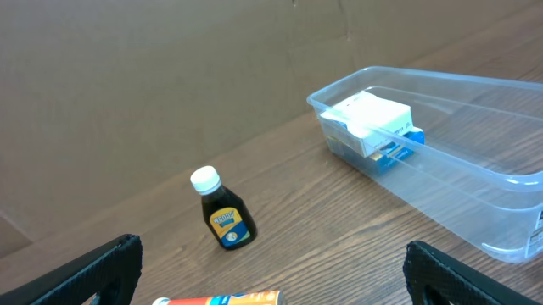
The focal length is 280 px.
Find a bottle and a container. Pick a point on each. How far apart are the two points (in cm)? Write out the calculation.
Bottle: at (229, 220), depth ≈ 32.6 cm
Container: at (468, 179), depth ≈ 20.7 cm
Gap across the image ≈ 20.9 cm
Depth gap = 32.6 − 20.7 = 11.9 cm
Straight-line distance = √(gap across the image² + depth gap²) = √(20.9² + 11.9²) = 24.1 cm
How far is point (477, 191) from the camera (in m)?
0.205
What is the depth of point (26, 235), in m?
0.566
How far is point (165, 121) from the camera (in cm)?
56.0
